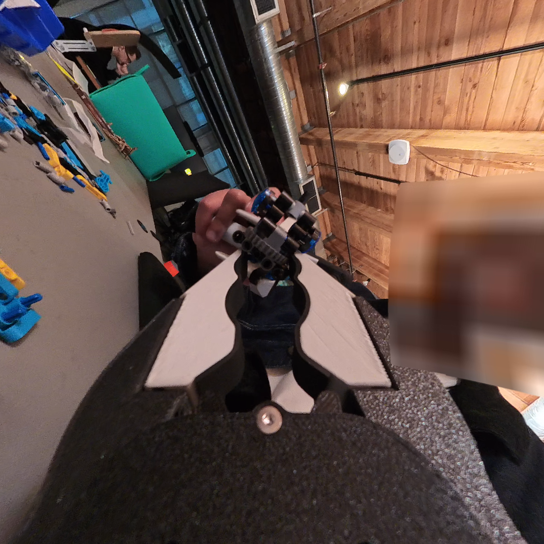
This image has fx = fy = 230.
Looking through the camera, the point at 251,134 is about 4.9 metres away.
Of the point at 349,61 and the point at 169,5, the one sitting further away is the point at 169,5.
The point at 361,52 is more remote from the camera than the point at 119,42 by 1.5 metres.
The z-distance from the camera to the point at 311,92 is 3.6 metres.
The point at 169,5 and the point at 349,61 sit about 4.5 metres from each other.
